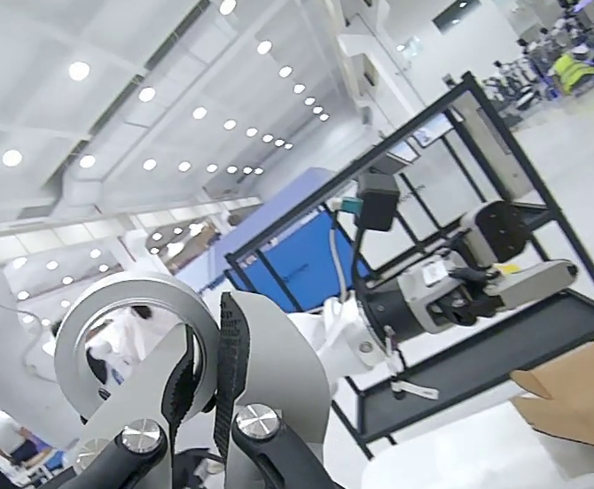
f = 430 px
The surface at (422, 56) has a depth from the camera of 5989 mm.
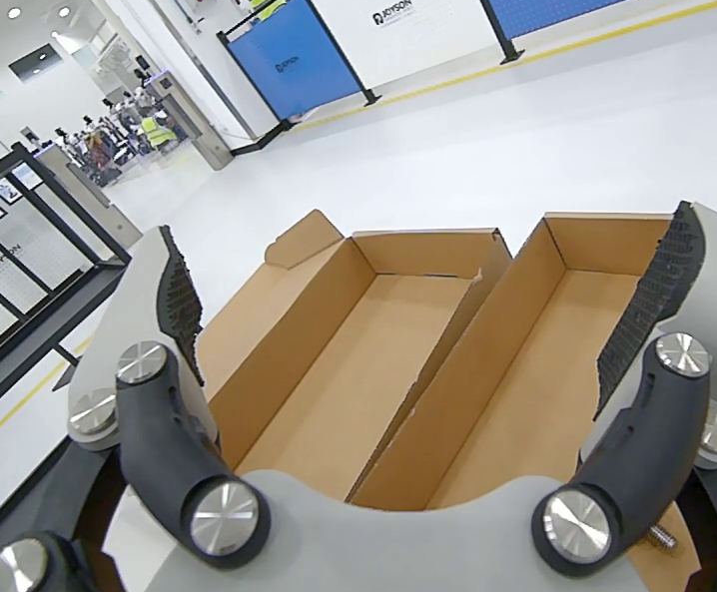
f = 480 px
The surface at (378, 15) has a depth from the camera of 3142 mm.
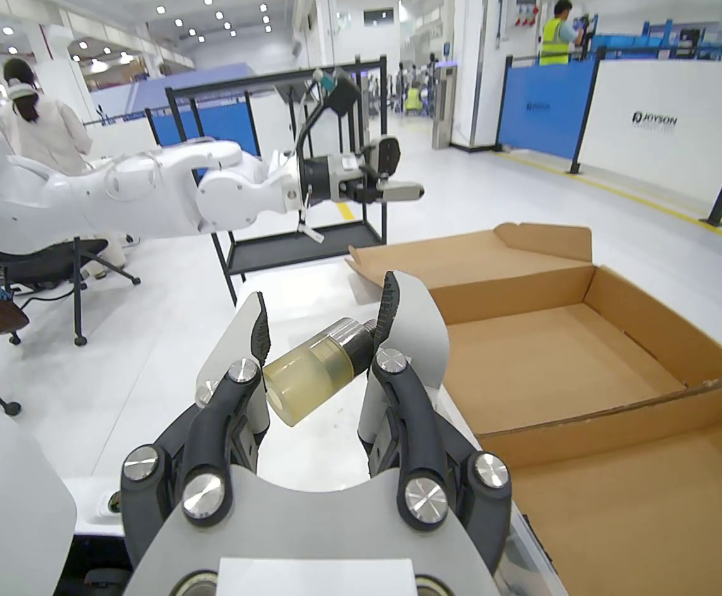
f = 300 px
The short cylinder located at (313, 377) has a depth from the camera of 110 mm.
